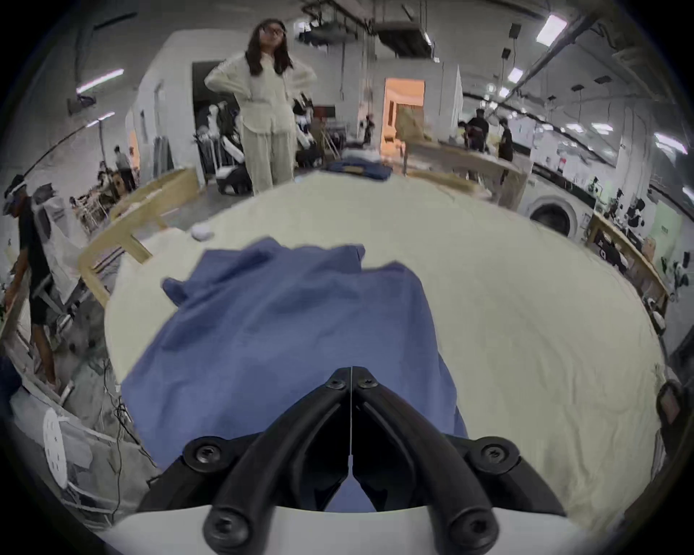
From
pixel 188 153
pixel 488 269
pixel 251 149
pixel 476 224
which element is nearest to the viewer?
pixel 488 269

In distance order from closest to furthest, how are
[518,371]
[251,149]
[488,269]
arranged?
[518,371], [488,269], [251,149]

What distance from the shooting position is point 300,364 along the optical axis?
0.567 ft

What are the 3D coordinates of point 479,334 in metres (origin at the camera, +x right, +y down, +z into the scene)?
(0.181, 0.077, 0.238)

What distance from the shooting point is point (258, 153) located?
1053mm

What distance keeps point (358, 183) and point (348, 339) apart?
2.000 ft

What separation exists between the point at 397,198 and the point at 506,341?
0.492m

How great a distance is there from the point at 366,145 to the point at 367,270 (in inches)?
145.34

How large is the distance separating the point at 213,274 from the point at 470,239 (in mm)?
521

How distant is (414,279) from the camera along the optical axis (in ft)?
0.927

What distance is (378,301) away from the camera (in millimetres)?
240

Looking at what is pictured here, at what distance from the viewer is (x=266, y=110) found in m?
0.885

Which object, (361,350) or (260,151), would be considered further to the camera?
(260,151)

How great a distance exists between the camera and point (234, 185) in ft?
6.759

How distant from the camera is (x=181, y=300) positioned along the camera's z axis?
0.235 m

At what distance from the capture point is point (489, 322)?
25.2cm

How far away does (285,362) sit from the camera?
0.566 ft

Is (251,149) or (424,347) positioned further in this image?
(251,149)

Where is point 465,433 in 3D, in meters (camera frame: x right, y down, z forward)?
(0.115, 0.152, 0.141)

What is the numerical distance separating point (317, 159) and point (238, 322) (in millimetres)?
3512

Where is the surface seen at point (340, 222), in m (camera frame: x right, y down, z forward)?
(-0.015, -0.122, 0.442)

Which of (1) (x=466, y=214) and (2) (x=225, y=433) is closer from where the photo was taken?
(2) (x=225, y=433)

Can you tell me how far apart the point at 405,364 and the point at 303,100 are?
372.4 centimetres
